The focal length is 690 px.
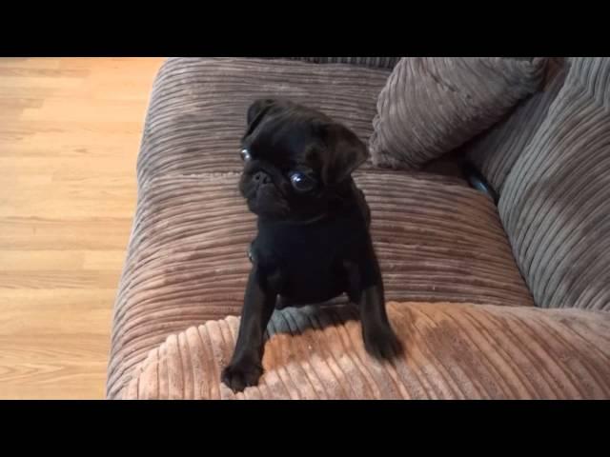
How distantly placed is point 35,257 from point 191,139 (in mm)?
723

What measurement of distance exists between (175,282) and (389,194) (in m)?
0.50

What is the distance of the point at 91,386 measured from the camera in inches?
67.4

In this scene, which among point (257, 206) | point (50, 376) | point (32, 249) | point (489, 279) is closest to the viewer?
point (257, 206)

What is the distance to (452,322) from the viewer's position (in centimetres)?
99

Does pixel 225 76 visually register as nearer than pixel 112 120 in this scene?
Yes

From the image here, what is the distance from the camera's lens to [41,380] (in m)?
1.72

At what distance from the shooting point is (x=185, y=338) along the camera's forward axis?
1049 mm

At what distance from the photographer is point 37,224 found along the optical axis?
2160mm

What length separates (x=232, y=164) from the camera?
1.59 meters

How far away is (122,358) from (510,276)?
2.51ft

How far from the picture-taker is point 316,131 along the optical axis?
0.98 meters

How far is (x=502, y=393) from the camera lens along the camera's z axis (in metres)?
0.85

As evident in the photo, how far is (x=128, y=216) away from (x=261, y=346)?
1.30m

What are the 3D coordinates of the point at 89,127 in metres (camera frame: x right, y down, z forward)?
(-0.80, -0.38, 2.58)

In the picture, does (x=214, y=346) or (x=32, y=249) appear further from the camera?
(x=32, y=249)

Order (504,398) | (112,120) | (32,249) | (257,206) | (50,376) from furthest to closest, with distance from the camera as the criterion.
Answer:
(112,120), (32,249), (50,376), (257,206), (504,398)

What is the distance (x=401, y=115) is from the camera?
1.60 meters

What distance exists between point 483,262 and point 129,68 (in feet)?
6.69

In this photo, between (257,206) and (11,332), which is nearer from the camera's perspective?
(257,206)

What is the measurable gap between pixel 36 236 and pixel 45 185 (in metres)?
0.26

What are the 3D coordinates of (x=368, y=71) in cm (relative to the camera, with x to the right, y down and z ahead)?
(18, -43, 191)

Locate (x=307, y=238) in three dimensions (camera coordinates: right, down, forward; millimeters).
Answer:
(4, 15, 1025)
